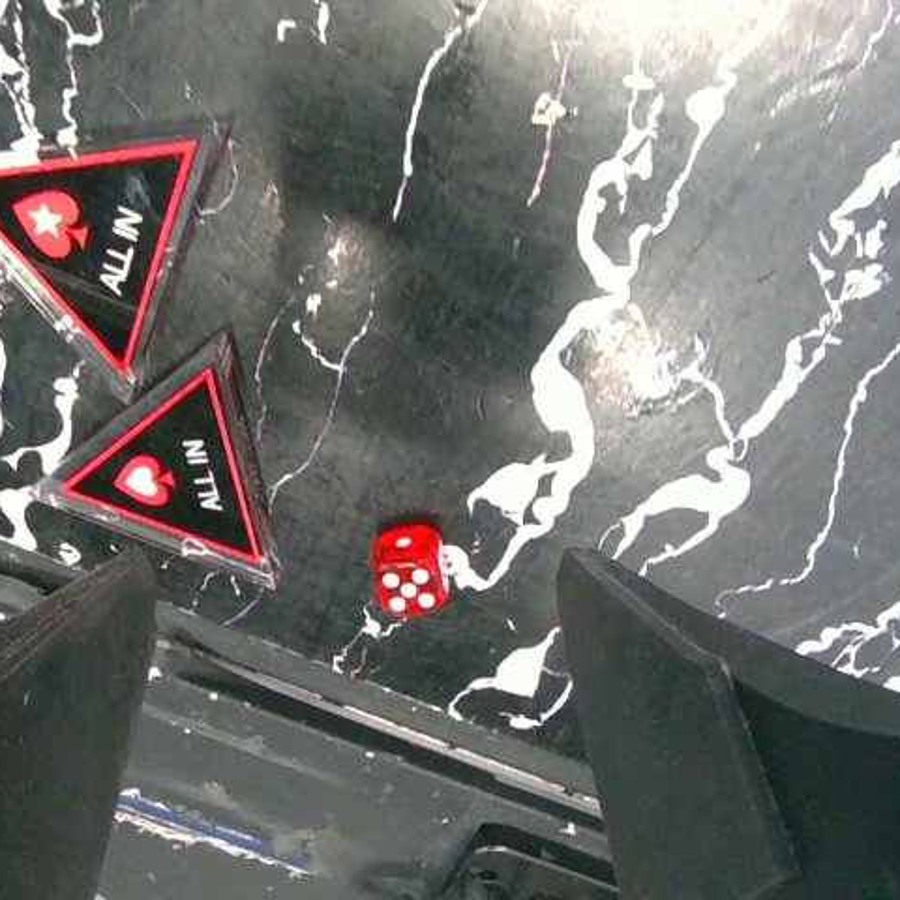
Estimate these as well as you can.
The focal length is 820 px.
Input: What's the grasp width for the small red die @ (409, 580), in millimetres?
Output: About 17 millimetres across.
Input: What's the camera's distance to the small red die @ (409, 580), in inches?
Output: The small red die @ (409, 580) sits about 8.1 inches away.
